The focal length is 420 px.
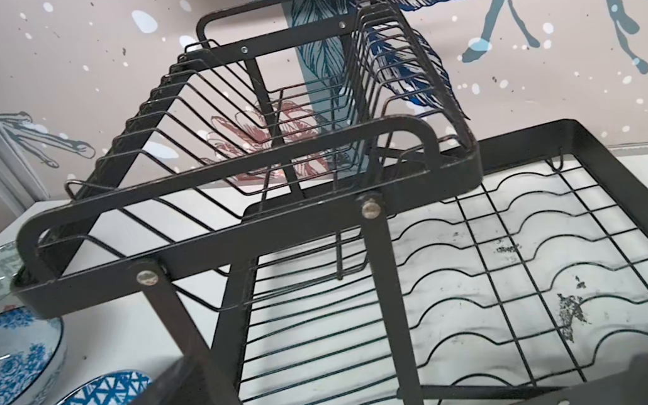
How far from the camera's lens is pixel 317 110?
2.088 ft

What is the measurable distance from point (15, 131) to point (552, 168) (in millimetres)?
850

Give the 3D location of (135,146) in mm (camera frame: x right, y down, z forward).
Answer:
(-113, -35, 295)

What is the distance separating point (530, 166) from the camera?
0.490 m

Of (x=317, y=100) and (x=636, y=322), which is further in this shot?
(x=317, y=100)

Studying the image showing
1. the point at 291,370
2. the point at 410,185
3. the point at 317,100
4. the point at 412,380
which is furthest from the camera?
the point at 317,100

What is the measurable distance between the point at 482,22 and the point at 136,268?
46.0cm

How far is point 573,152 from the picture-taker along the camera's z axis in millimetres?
476

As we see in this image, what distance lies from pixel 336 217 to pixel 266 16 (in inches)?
18.01

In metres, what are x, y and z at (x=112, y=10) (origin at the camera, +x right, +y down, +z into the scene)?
(-0.284, -0.252, 0.629)

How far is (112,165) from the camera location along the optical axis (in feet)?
0.918

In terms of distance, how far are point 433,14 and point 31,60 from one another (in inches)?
23.65

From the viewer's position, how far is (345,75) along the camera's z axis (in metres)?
0.591

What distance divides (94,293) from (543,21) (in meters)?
0.502

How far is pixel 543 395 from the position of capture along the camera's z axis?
0.267 m

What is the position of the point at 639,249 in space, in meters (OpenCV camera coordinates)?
(0.306, 0.047, 0.368)

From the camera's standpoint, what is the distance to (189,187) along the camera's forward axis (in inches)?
7.09

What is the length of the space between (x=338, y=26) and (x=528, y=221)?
11.00 inches

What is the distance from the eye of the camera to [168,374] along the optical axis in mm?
99

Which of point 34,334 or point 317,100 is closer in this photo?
point 34,334

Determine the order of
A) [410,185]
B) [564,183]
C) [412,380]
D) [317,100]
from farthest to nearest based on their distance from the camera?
[317,100], [564,183], [412,380], [410,185]

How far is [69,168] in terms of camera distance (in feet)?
2.766
